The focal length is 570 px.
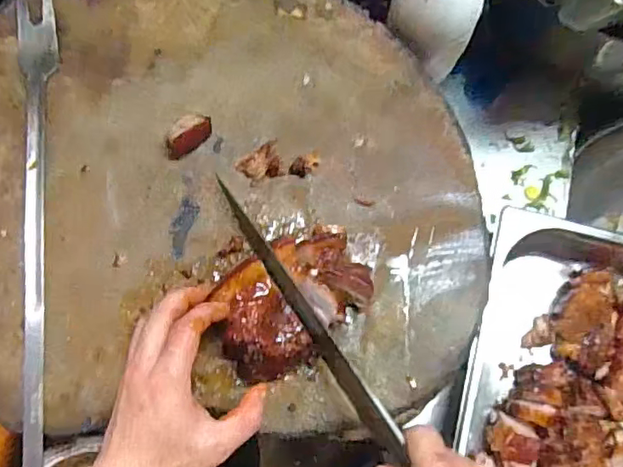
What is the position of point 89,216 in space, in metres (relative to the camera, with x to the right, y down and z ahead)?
(-0.183, -0.013, 0.470)

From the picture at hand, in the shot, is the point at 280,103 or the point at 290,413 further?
the point at 280,103

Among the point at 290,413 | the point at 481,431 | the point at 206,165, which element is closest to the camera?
the point at 290,413

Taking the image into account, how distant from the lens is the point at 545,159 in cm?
72.5

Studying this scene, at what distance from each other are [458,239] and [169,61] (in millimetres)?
292

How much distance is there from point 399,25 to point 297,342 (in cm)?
30.7

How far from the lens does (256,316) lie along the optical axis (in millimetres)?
425

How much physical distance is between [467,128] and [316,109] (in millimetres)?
280

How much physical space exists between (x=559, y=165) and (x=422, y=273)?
35.0 centimetres

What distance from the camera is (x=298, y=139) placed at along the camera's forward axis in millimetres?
500

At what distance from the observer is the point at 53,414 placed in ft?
1.38

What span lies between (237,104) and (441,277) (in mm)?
227

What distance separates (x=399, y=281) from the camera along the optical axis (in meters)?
0.47

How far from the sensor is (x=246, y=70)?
20.31 inches

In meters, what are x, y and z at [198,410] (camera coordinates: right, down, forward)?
(-0.077, 0.121, 0.376)

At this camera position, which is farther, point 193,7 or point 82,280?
point 193,7

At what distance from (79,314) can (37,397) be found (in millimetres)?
71

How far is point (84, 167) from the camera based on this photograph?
480 mm

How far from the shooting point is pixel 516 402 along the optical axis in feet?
2.02

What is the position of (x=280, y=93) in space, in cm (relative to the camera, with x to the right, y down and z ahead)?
(-2.7, -11.9, 51.1)

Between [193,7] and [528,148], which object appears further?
[528,148]

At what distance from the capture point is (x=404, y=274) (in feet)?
1.55

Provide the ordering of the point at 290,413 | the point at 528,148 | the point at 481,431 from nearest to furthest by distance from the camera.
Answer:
the point at 290,413, the point at 481,431, the point at 528,148
